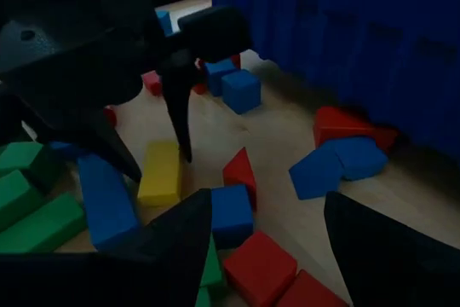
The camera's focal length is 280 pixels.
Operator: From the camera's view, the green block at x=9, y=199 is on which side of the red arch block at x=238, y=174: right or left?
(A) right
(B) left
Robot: B
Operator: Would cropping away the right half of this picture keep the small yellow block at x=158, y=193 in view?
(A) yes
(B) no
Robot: A
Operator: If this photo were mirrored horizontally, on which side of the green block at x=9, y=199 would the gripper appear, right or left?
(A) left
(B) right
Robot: A
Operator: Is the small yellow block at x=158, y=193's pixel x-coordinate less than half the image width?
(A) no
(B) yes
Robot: B
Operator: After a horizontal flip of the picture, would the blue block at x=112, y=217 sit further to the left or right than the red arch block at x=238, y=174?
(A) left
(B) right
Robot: B
